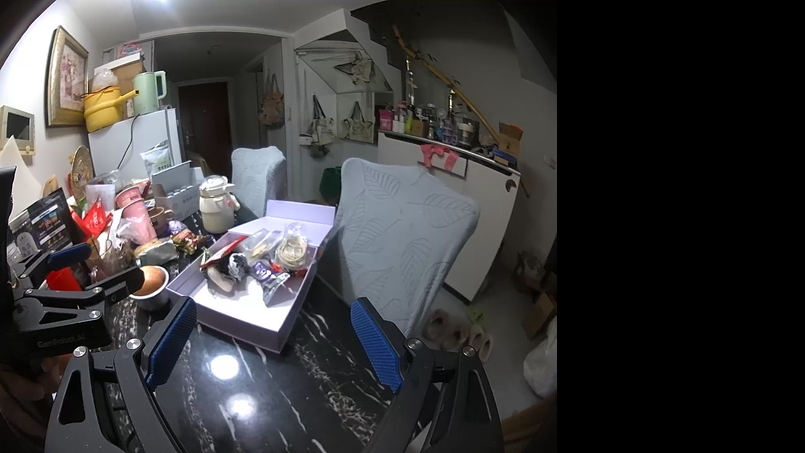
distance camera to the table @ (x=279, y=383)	0.252 m
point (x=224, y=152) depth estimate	3.744 m
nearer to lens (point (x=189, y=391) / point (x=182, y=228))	point (x=189, y=391)
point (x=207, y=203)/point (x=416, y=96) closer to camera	point (x=207, y=203)
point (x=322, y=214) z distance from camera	0.638 m
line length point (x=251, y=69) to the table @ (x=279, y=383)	3.429 m
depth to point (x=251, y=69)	2.401 m
